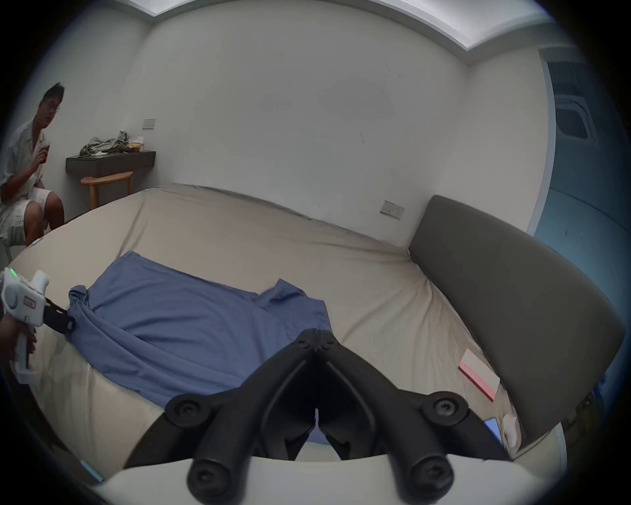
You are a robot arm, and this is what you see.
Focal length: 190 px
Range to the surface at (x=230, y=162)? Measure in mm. 1151 millimeters
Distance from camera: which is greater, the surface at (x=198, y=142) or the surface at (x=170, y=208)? The surface at (x=198, y=142)
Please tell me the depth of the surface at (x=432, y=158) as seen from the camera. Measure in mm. 1103 millimeters
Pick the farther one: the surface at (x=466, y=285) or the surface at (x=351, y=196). The surface at (x=351, y=196)
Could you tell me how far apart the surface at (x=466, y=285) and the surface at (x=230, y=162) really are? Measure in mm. 1631 millimeters
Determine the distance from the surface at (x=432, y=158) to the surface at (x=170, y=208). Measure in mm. 1725 millimeters
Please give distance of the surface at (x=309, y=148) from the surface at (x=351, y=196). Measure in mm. 438 millimeters
